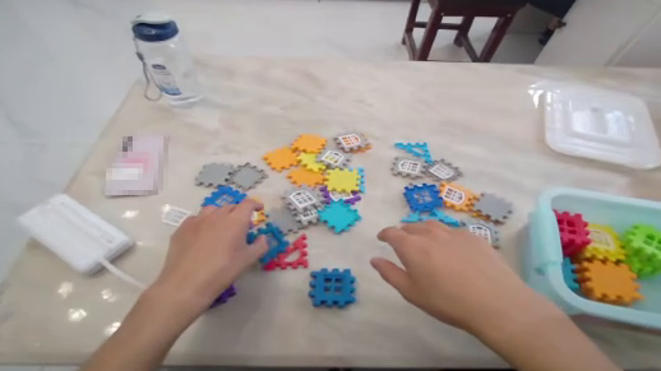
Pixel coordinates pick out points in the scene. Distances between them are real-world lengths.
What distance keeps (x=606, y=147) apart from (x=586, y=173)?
3.54 inches

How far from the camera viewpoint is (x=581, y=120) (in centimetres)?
73.6

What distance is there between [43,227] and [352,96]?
543mm

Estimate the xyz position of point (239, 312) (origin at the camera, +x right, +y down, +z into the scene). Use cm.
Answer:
(-10.9, 19.4, 54.2)

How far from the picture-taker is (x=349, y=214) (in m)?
0.61

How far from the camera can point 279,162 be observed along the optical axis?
0.66 metres

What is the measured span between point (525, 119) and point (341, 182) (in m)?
0.40

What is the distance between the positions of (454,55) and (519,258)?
1.36 m

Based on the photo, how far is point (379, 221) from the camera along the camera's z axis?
603 mm

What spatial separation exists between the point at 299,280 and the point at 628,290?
0.38m

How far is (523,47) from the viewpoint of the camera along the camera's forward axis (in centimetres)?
164.8

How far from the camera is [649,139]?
71.8 centimetres

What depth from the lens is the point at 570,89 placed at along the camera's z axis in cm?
79.8

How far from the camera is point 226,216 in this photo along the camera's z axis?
18.64 inches

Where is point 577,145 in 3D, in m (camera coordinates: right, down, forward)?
(0.436, -0.094, 0.704)

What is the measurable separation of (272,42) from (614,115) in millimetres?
1359

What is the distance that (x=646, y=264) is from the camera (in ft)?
1.73

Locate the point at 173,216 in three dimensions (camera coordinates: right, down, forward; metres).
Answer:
(-0.222, 0.053, 0.601)
